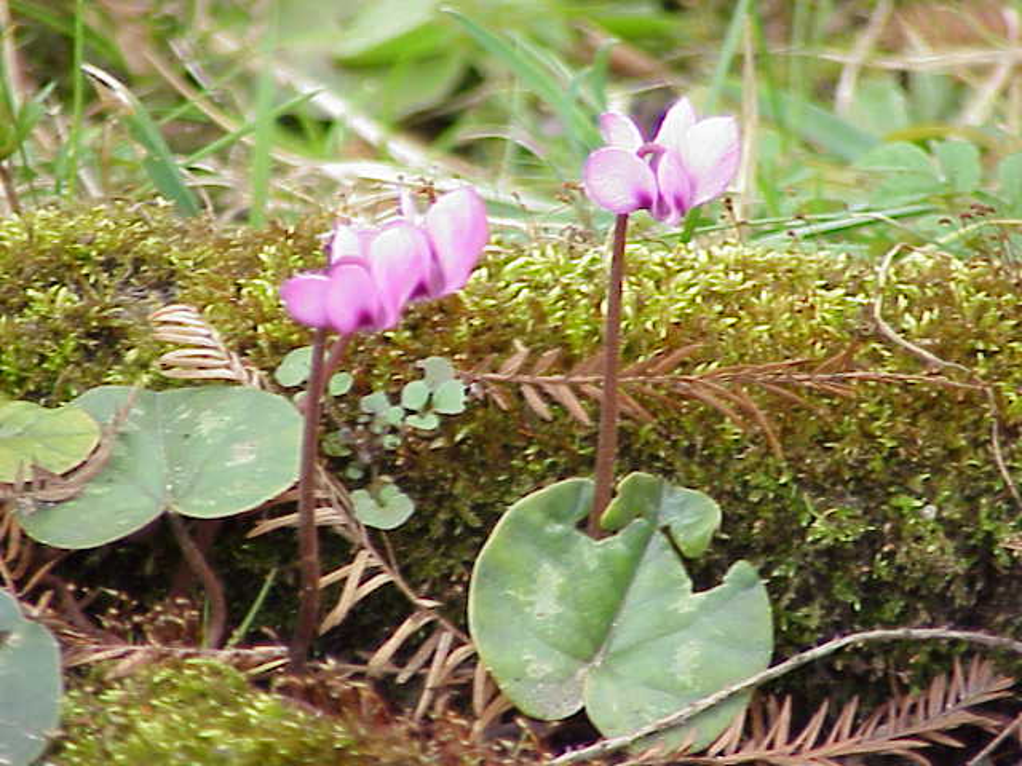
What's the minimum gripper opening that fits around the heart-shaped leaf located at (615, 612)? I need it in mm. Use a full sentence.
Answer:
The estimated width of the heart-shaped leaf located at (615, 612) is 44 millimeters.
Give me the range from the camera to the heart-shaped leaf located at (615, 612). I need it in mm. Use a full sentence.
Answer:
The heart-shaped leaf located at (615, 612) sits 288 millimeters from the camera.
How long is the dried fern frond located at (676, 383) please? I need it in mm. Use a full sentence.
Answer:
A ruler laid along the dried fern frond located at (676, 383) would read about 79 millimeters.
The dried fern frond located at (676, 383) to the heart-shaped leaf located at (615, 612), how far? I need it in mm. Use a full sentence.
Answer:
The real-world distance between the dried fern frond located at (676, 383) and the heart-shaped leaf located at (615, 612) is approximately 38 millimeters.
